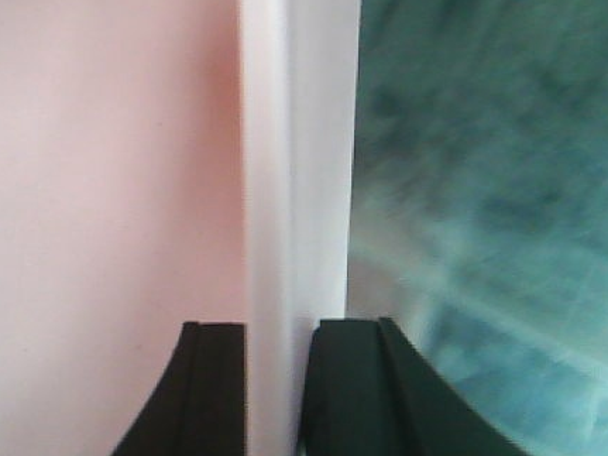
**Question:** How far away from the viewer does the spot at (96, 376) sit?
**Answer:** approximately 198 millimetres

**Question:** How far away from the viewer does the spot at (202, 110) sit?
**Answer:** approximately 199 millimetres

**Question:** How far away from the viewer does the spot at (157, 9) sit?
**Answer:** approximately 193 millimetres

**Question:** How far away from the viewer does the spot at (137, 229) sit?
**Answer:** approximately 193 millimetres

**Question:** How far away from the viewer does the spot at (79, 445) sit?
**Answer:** approximately 201 millimetres

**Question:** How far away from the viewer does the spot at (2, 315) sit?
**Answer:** approximately 201 millimetres

